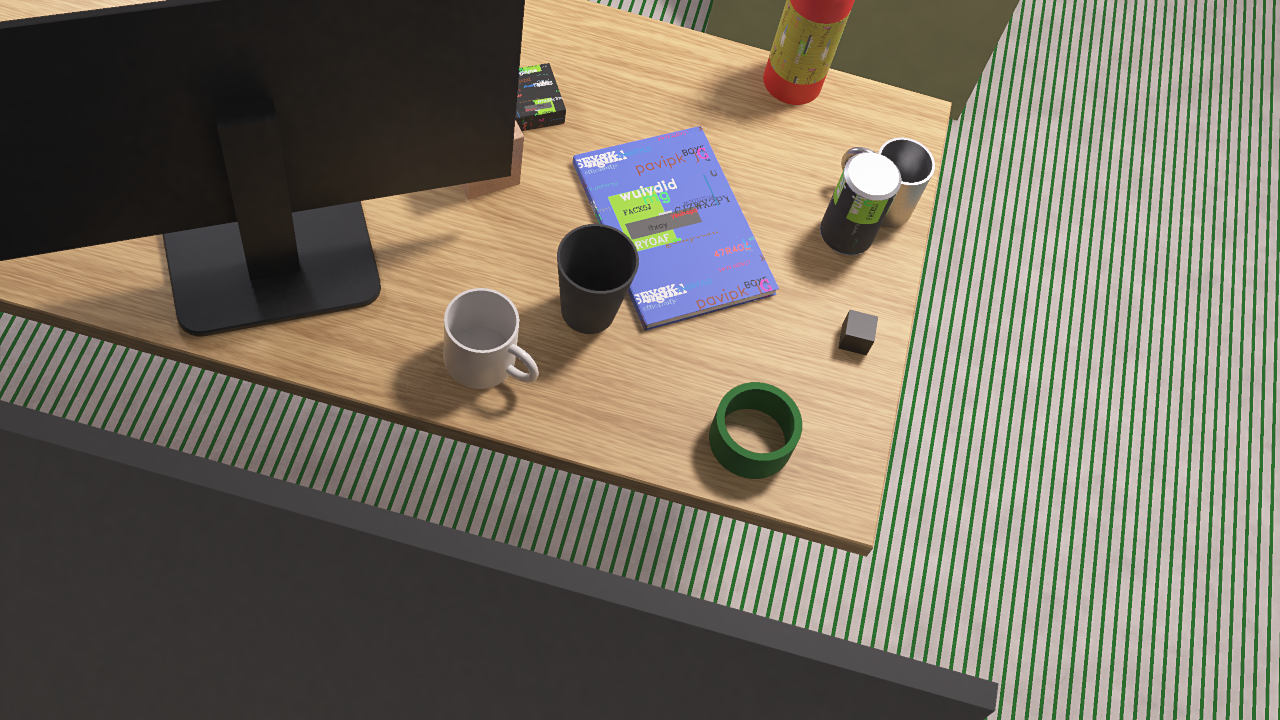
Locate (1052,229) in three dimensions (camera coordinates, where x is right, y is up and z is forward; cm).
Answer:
(84.2, 26.7, 289.4)

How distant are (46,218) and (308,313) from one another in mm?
282

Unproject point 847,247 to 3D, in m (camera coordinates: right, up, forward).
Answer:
(0.244, 0.132, 1.664)

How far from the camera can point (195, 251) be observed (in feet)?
5.121

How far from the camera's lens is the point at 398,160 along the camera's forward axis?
4.872 feet

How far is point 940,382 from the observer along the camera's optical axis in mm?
2685

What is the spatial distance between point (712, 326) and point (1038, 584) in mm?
1179

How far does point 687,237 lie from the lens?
64.90 inches

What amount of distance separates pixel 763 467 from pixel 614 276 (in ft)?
0.891

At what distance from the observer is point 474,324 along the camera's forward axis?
1562mm

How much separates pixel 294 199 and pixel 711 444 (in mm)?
514

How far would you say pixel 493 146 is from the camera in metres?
1.512

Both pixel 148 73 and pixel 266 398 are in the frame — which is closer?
pixel 148 73

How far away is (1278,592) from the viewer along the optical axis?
2565 millimetres

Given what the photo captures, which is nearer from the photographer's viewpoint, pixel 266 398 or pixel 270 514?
pixel 270 514

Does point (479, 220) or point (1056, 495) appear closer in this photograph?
point (479, 220)

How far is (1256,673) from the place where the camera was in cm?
248.4
